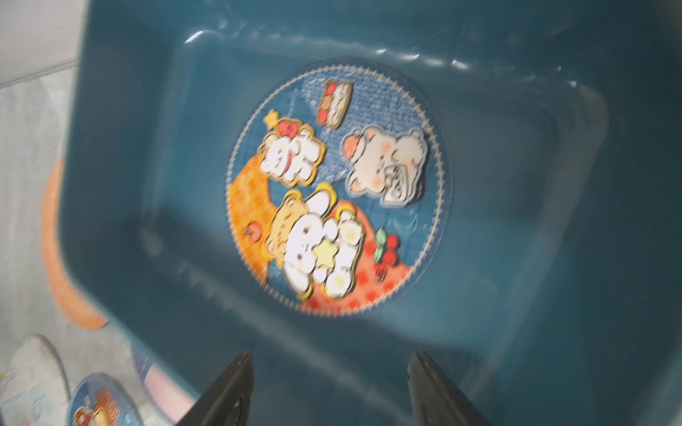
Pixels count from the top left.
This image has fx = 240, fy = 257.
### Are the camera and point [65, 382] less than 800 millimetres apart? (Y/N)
Y

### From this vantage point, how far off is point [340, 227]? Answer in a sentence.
The z-distance from the camera to point [340, 227] is 179 millimetres.

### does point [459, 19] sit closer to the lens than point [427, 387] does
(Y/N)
N

